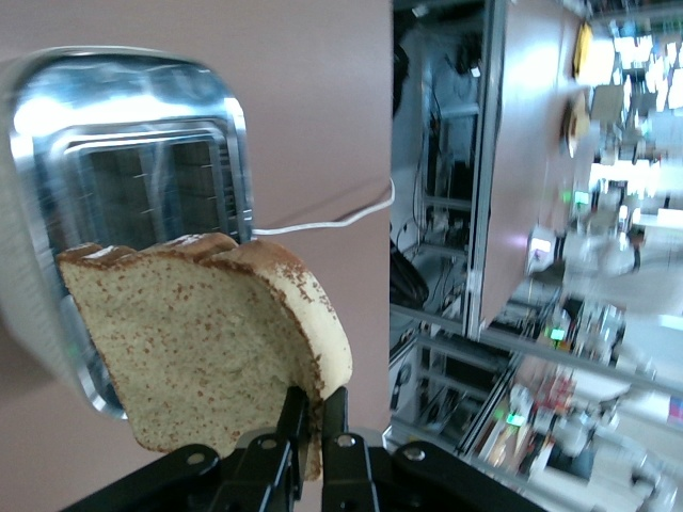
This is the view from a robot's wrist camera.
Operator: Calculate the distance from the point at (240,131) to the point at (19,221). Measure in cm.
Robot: Approximately 15.3 centimetres.
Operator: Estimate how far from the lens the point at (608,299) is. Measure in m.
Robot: 1.827 metres.
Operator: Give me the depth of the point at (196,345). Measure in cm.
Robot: 16.8 centimetres, roughly.
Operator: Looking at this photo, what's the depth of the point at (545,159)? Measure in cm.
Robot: Around 170.1 centimetres.
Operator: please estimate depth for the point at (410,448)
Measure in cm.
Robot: That's 11.0 centimetres.
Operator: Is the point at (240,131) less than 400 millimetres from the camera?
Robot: yep
